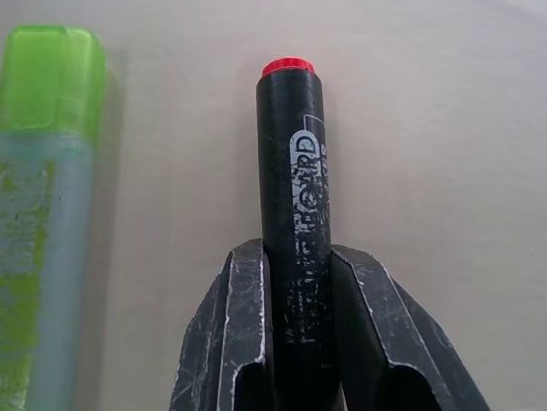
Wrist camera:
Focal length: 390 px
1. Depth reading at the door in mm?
no door visible
2. Tell me the distance from the viewpoint to the red marker. Report lengths in mm.
92
3. How far is the spot at pixel (300, 126) from where the picture was taken in mm?
96
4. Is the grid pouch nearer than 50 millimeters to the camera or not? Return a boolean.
not visible
